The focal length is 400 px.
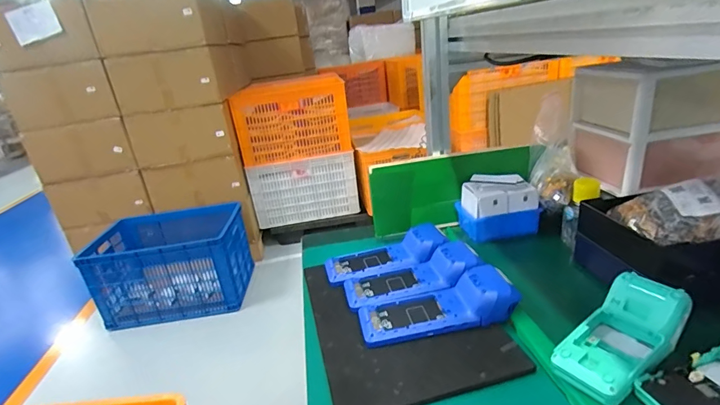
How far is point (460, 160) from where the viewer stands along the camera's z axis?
812 millimetres

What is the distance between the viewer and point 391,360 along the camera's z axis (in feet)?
1.727

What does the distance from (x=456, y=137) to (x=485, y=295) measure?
6.761 feet

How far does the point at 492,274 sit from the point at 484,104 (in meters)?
2.059

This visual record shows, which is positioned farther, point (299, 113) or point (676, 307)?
point (299, 113)

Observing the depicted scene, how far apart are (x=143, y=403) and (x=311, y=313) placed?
436 millimetres

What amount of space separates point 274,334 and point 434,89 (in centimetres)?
173.5

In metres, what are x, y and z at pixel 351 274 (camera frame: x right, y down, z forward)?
(-0.015, 0.126, 0.701)

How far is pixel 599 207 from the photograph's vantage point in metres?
0.652

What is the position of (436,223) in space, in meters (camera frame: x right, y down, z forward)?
(0.162, 0.044, 0.845)

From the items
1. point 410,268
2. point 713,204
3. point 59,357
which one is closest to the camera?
point 713,204

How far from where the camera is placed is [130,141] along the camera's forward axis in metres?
2.206

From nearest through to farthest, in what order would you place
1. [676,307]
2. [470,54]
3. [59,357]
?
[676,307]
[470,54]
[59,357]

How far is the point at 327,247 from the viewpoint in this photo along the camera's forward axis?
86.0 centimetres

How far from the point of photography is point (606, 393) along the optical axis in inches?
16.32

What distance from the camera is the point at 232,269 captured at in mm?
2067

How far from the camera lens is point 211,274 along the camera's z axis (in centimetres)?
205.6

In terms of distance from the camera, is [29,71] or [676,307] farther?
[29,71]

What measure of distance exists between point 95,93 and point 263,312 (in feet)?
4.699

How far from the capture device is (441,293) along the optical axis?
617 millimetres

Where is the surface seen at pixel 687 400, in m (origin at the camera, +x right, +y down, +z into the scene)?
(0.328, 0.199, 0.403)

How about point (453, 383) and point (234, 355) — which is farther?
point (234, 355)

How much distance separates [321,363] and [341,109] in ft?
6.334
